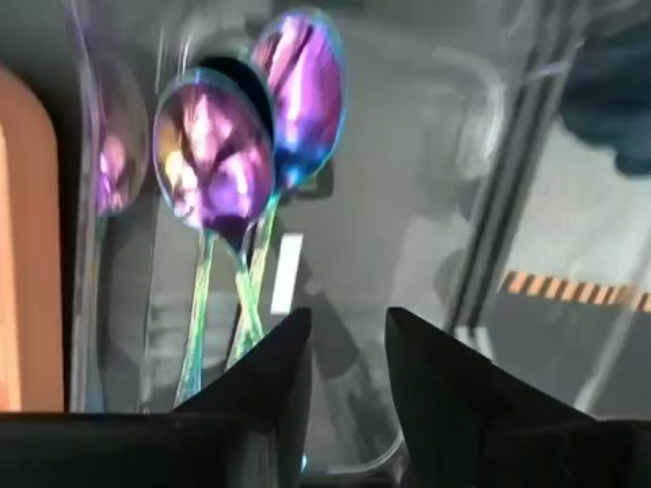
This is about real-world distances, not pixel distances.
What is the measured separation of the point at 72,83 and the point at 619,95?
24.6 cm

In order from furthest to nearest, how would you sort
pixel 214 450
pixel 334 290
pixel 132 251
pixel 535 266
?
pixel 535 266 > pixel 334 290 > pixel 132 251 > pixel 214 450

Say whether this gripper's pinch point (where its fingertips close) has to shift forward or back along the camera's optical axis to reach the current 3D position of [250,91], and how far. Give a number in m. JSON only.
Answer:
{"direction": "forward", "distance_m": 0.037}

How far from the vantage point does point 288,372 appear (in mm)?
70

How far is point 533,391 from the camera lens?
0.218 feet

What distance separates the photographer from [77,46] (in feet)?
0.51

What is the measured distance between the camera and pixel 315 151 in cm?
16.4

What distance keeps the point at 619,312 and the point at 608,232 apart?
5.7 centimetres

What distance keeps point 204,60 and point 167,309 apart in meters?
0.11

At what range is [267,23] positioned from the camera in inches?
6.62

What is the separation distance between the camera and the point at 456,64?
194 mm

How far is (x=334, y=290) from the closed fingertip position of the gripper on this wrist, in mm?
104

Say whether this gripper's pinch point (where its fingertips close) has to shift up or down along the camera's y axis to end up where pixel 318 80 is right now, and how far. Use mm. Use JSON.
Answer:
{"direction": "up", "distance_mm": 76}

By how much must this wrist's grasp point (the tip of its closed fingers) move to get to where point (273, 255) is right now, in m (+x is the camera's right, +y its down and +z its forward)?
(-0.029, -0.015, 0.090)

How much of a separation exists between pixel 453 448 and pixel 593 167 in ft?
0.69

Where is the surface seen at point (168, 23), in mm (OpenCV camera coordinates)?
(-58, -82, 161)

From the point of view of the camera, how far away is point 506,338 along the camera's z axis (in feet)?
0.83

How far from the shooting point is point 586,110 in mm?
218

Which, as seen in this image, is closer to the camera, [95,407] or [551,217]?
[95,407]

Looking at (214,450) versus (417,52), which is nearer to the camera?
(214,450)

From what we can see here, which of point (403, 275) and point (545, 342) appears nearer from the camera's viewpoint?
point (403, 275)

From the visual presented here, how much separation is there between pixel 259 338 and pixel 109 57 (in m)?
0.14

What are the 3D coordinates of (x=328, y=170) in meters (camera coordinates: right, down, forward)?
(0.001, -0.032, 0.194)

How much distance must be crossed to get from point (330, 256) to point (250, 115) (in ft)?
0.27

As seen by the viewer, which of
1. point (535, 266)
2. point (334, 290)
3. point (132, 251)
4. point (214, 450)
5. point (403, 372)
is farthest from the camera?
point (535, 266)

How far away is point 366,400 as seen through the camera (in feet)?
0.79

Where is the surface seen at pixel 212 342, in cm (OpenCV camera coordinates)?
(-5.4, 4.7, 20.6)
